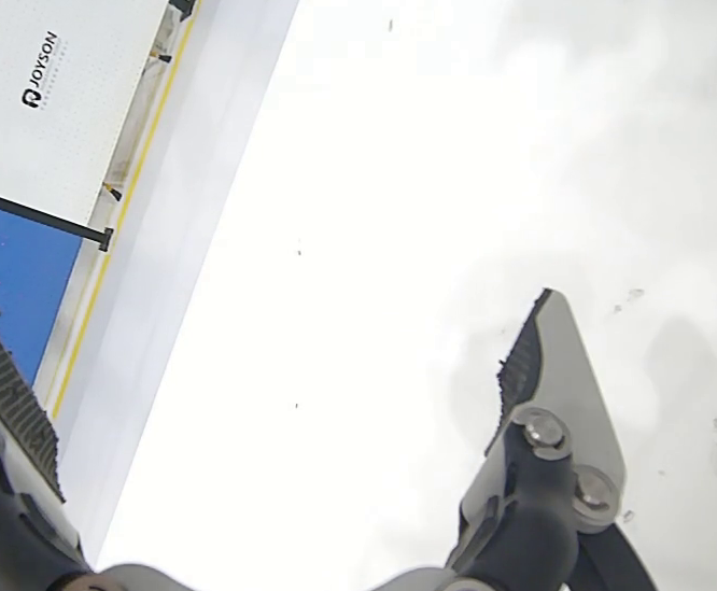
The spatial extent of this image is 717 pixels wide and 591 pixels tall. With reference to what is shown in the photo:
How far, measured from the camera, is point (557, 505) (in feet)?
0.284

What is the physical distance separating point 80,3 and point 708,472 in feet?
10.007

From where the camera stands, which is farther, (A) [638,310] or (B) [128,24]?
(B) [128,24]

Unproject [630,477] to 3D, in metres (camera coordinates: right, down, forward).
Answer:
(0.100, 0.067, 0.206)

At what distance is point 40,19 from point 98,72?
0.356 meters

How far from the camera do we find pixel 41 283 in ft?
8.159

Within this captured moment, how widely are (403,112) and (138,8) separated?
2.870m

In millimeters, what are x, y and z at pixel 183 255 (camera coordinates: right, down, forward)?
(-678, -154, 1941)

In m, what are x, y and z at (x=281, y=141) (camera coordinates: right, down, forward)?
(-0.065, -0.132, 0.435)

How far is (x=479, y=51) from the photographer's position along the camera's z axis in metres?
0.312

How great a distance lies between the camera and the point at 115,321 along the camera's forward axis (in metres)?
2.223

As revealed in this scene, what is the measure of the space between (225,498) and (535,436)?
31.7cm

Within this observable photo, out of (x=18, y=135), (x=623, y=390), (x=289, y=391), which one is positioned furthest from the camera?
(x=18, y=135)

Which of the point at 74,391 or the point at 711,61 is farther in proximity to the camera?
the point at 74,391

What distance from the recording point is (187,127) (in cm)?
228.1

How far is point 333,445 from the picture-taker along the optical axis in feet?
1.011

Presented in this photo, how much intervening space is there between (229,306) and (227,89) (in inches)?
75.84

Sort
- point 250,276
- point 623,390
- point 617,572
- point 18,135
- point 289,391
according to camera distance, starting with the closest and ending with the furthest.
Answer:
point 617,572 → point 623,390 → point 289,391 → point 250,276 → point 18,135

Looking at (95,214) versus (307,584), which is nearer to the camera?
(307,584)

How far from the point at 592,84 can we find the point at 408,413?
0.609ft

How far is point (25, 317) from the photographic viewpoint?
96.57 inches

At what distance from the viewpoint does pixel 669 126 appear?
0.231 meters

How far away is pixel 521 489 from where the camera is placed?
88 mm
